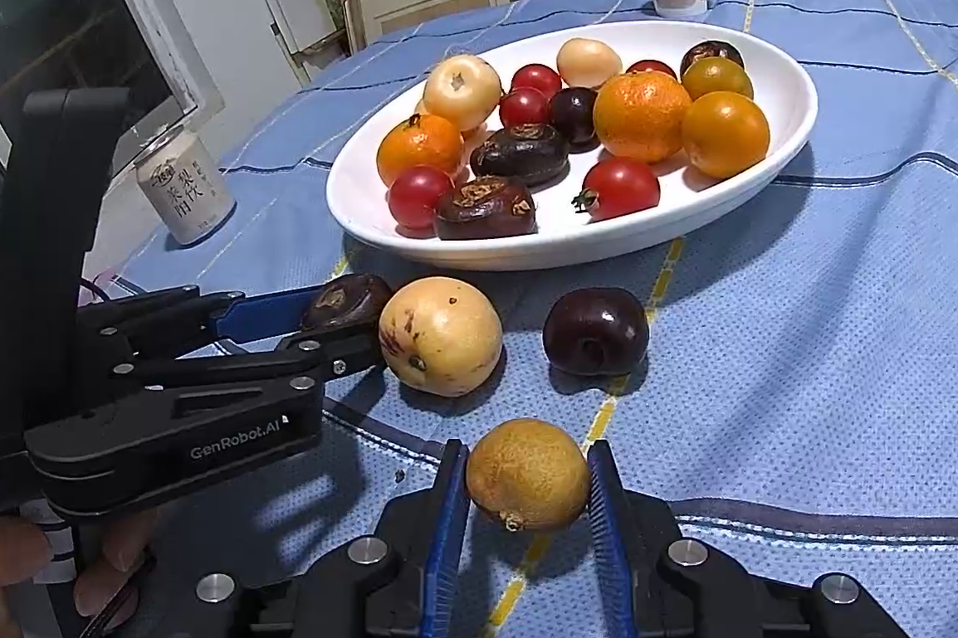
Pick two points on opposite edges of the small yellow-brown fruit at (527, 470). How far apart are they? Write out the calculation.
Physical span ≈ 2.5 cm
Edges: (527, 418), (527, 530)
Span in the image = 530 − 418 = 112 px
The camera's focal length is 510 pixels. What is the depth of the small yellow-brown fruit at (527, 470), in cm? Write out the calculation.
Distance = focal length × physical span / span in the image = 510 × 2.5 / 112 = 11.4 cm
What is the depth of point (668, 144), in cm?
21.0
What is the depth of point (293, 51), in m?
1.324
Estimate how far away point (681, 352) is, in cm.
16.4
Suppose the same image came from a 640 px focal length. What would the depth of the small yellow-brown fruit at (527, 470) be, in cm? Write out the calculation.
Distance = focal length × physical span / span in the image = 640 × 2.5 / 112 = 14.3 cm
